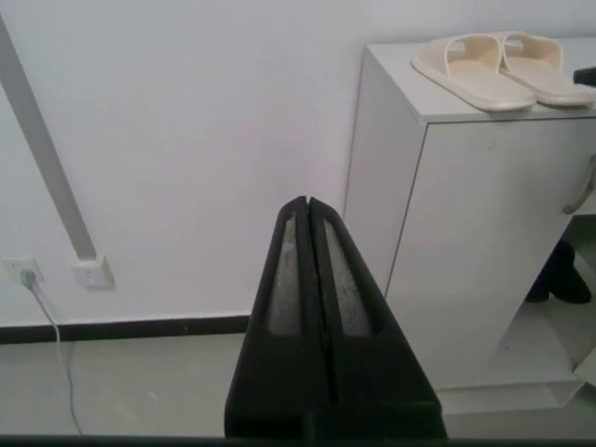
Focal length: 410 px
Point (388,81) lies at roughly 49.6 centimeters from the camera.
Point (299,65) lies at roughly 60.6 centimeters from the camera.
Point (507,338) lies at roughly 84.6 centimeters from the camera.
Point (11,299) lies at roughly 81.1 centimeters from the camera.
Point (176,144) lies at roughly 65.0 centimeters from the camera.
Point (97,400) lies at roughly 81.8 centimeters from the camera.
